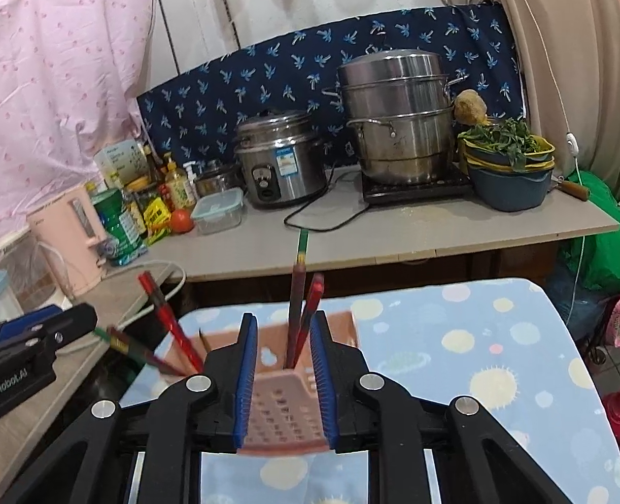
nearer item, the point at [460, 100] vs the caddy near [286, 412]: The caddy near [286, 412].
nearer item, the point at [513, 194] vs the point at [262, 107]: The point at [513, 194].
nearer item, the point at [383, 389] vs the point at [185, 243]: The point at [383, 389].
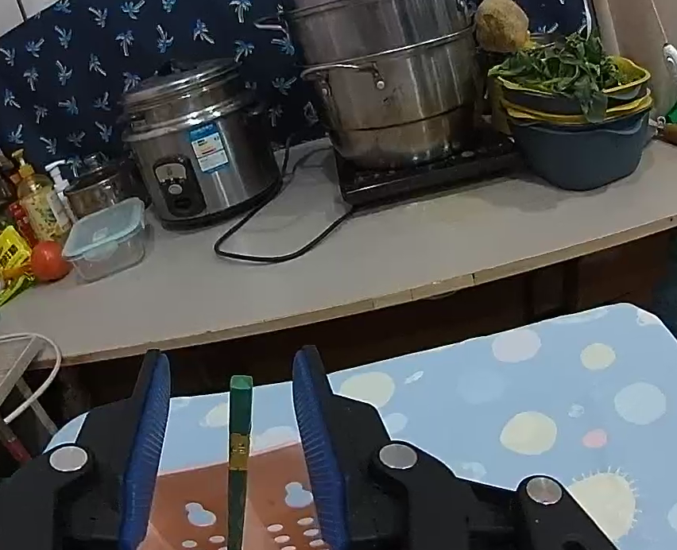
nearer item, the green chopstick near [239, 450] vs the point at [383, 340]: The green chopstick near [239, 450].
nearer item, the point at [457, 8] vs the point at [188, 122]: The point at [457, 8].
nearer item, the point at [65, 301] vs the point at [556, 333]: The point at [556, 333].
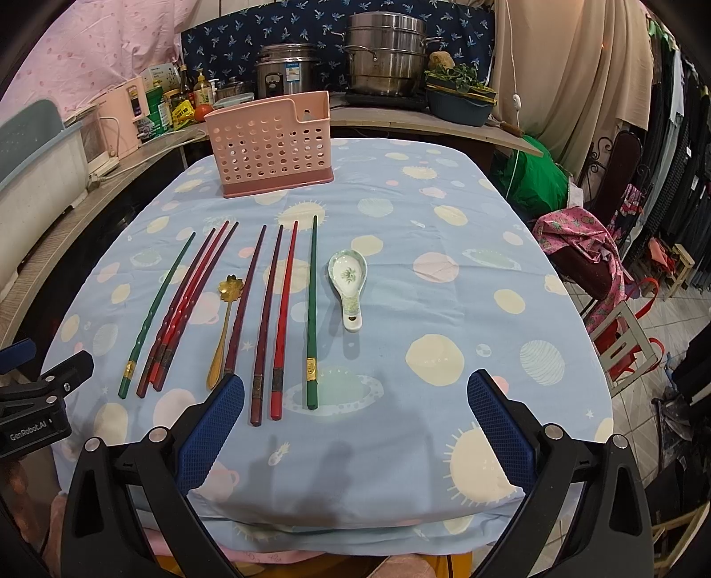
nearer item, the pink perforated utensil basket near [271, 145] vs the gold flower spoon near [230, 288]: The gold flower spoon.
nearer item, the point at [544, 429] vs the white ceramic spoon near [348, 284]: The point at [544, 429].
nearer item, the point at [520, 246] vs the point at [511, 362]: The point at [511, 362].
